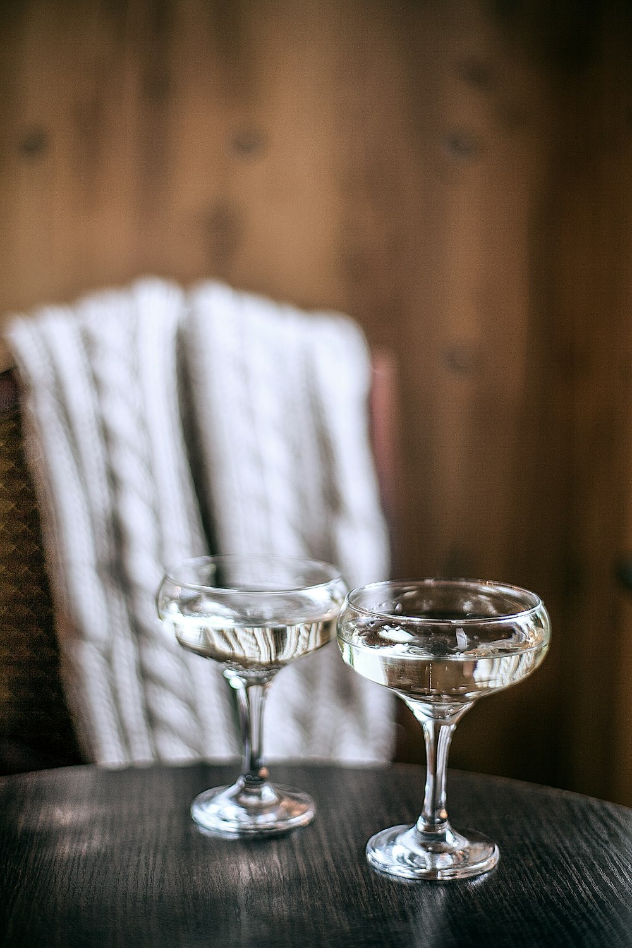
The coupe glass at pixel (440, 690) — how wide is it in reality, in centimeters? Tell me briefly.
I'd put it at 8.8 cm.

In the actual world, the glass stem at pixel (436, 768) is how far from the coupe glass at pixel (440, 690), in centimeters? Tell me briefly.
It's about 5.1 cm.

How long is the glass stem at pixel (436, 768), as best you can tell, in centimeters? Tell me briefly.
Best guess, 5.9 cm.

